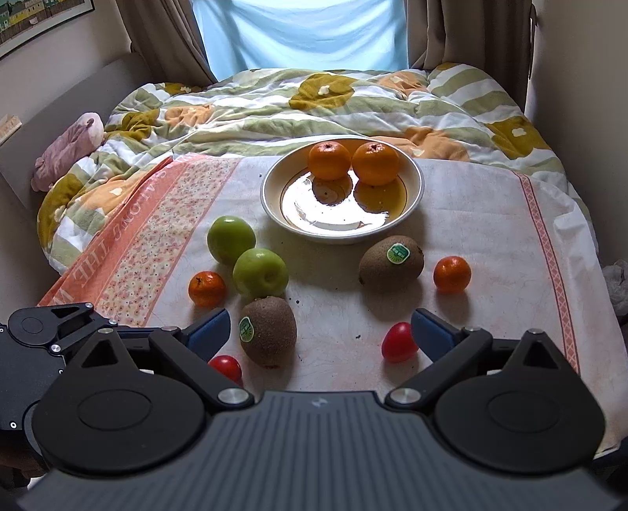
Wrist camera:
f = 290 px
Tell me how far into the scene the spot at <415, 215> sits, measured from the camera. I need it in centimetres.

I'd say 33.8 cm.

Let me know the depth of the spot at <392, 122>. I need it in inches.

Close to 31.5 in.

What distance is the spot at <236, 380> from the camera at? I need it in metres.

0.223 m or so.

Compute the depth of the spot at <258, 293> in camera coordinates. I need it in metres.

Looks like 0.260 m.

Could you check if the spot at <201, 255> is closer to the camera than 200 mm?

No

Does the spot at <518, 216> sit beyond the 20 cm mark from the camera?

Yes

